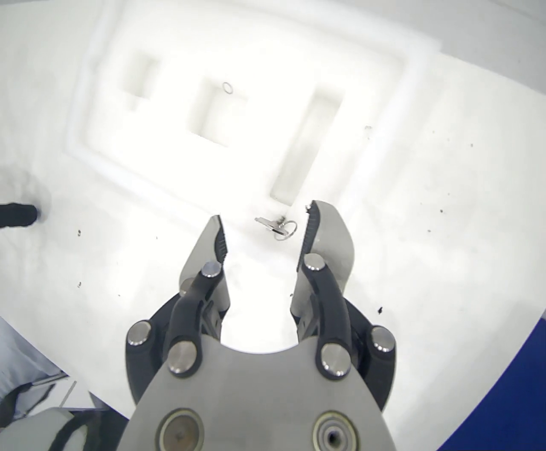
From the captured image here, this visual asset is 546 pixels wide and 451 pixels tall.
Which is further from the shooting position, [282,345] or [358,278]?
[282,345]

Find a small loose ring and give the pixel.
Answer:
(227, 87)

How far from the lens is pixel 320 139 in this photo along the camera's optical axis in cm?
16.4

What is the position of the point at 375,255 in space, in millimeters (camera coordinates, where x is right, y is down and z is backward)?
(107, 37, -194)

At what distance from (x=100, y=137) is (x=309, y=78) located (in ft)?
0.700

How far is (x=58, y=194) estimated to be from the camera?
28.1 centimetres

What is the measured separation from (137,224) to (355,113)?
0.267 meters

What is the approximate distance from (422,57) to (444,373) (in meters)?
0.294

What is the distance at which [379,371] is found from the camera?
6.0cm

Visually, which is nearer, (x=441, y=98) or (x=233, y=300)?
(x=441, y=98)

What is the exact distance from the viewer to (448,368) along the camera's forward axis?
18.8cm

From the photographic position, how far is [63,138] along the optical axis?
0.265 metres

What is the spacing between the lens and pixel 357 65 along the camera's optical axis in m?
0.148

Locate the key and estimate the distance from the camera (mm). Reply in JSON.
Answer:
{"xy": [268, 224], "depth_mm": 178}

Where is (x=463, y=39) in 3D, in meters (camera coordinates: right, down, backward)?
(0.176, -0.157, -0.153)

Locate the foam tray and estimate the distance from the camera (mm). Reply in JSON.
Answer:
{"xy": [273, 77], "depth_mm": 165}

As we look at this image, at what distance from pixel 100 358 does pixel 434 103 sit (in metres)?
0.542

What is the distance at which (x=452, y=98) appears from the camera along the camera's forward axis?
162 millimetres

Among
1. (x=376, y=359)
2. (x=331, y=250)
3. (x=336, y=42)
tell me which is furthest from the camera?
(x=336, y=42)

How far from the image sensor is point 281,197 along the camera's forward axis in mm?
176
